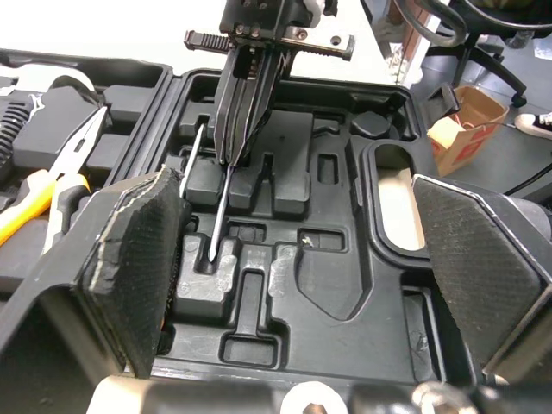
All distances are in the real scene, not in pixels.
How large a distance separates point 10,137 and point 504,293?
0.295m

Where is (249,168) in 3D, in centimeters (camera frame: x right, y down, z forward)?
(-1.8, -2.6, 23.4)

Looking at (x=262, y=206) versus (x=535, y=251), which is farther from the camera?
(x=262, y=206)

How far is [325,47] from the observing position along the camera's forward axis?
18.7cm

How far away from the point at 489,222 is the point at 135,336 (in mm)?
73

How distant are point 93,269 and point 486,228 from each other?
0.074m

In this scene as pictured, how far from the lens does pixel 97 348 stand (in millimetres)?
60

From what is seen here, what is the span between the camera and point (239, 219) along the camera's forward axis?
22.1 cm

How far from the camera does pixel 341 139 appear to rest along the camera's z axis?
0.273 m

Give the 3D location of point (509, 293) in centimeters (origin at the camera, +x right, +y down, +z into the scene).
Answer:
(4.3, 1.6, 6.2)

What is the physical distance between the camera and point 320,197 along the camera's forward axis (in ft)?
0.773

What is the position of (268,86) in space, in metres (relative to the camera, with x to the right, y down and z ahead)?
(-0.005, -0.073, 0.206)

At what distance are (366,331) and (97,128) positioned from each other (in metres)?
0.220

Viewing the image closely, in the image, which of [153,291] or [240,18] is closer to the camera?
[153,291]

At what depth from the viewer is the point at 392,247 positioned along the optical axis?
0.648 ft

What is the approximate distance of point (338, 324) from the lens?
0.172 meters

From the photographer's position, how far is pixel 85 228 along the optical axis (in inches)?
2.43

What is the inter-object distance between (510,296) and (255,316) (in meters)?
0.140

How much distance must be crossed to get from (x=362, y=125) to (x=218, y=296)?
0.176 m

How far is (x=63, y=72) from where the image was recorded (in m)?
0.271

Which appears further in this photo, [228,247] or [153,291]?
[228,247]

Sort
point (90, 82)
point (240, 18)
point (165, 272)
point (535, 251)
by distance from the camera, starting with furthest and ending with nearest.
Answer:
point (90, 82), point (240, 18), point (165, 272), point (535, 251)

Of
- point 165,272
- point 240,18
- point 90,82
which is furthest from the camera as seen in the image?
point 90,82
